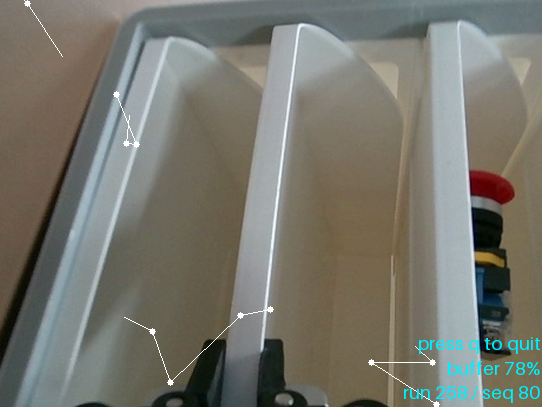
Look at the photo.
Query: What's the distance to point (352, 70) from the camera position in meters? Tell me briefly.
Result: 0.215 metres, roughly.
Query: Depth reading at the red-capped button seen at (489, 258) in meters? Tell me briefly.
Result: The depth is 0.185 metres.
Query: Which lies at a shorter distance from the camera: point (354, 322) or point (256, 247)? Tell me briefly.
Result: Point (256, 247) is the nearer one.
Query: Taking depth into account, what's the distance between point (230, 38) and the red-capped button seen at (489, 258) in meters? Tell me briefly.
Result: That's roughly 0.152 metres.
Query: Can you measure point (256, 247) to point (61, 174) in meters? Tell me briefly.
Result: Looks like 0.093 metres.
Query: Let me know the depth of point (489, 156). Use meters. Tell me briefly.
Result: Somewhere near 0.254 metres.
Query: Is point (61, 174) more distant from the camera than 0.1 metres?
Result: Yes.
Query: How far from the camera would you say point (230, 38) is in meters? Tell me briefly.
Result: It's 0.217 metres away.
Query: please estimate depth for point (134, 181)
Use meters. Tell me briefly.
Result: Roughly 0.198 metres from the viewpoint.
